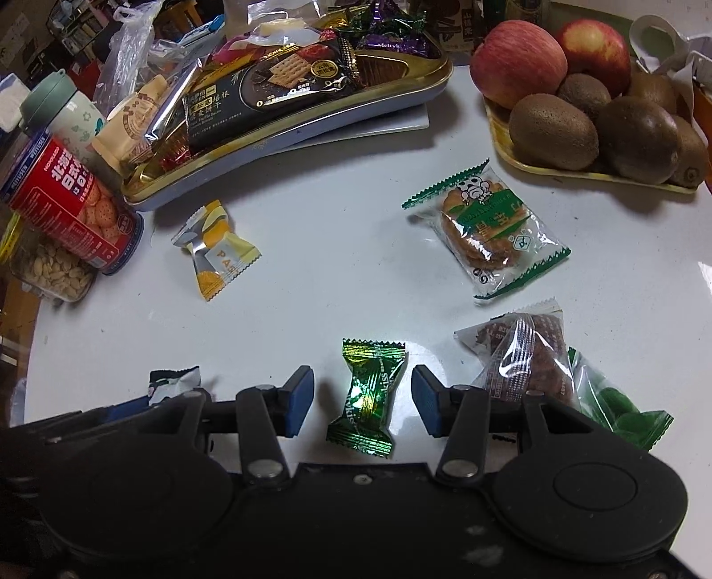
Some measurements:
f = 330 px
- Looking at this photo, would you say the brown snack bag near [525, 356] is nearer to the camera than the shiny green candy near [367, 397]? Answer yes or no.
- yes
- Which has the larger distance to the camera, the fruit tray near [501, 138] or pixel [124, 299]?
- I'd go with pixel [124, 299].
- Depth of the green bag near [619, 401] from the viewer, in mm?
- Estimated at 113 mm.
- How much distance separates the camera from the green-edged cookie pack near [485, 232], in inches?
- I'd say 6.6 in.
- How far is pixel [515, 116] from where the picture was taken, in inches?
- Roughly 7.1 in.
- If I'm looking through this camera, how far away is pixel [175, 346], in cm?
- Pixel [175, 346] sits about 21.4 cm away.
